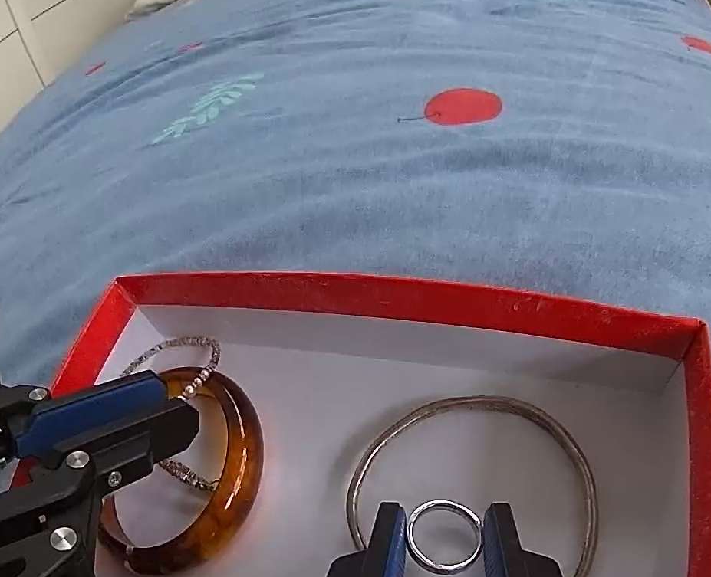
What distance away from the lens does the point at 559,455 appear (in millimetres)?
115

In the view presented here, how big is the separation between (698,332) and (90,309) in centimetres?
24.5

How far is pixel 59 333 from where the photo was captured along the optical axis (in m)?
0.206

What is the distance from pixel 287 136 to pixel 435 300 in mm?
183

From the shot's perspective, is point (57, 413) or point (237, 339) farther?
point (237, 339)

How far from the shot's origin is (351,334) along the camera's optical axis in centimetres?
14.8

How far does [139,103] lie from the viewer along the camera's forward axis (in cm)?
40.7

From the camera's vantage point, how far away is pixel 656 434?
10.4cm

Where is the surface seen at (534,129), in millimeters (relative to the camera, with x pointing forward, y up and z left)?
(225, 87, -88)

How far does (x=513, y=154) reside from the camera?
21.1 cm

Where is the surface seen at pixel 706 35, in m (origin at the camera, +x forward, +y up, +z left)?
(0.363, 0.315, -0.354)

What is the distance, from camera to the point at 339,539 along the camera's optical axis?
0.117 meters

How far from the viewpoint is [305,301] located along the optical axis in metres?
0.146

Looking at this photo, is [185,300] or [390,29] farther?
[390,29]

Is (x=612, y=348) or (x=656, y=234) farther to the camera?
(x=656, y=234)

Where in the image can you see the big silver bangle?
(513,411)

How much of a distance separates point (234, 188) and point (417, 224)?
0.353ft

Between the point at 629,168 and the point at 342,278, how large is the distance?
0.150m

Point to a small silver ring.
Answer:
[446,537]
